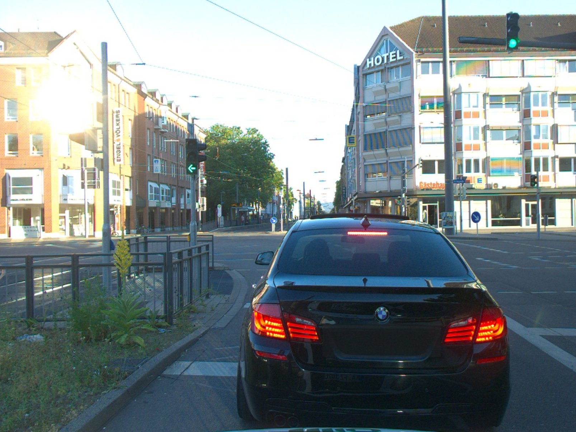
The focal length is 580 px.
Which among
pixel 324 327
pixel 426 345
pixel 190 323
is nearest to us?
pixel 426 345

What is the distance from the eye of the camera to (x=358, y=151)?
71.4 metres

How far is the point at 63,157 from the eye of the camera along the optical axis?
58223 millimetres

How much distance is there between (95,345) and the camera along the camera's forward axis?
268 inches

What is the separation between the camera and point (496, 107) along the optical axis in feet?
204

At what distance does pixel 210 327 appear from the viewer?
25.5 feet

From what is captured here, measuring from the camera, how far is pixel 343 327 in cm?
338

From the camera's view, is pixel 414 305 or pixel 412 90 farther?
pixel 412 90

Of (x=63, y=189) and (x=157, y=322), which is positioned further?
(x=63, y=189)

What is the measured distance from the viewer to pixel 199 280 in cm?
965

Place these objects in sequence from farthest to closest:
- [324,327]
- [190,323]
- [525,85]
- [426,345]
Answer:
[525,85] → [190,323] → [324,327] → [426,345]

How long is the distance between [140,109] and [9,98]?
1999 cm

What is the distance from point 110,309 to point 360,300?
176 inches

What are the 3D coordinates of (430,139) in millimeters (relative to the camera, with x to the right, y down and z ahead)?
(13872, -7063, 56298)

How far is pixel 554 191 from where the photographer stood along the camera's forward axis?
55518 mm

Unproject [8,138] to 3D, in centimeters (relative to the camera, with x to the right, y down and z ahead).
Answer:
(-2742, -731, 5780)

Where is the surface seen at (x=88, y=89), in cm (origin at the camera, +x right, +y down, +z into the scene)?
(-2047, -1239, 6031)

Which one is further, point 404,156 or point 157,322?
point 404,156

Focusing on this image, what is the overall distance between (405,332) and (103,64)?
909cm

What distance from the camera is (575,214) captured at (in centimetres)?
5641

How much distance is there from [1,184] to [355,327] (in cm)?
6105

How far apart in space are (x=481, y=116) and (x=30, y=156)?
1737 inches

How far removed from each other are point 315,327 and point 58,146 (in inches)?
2338
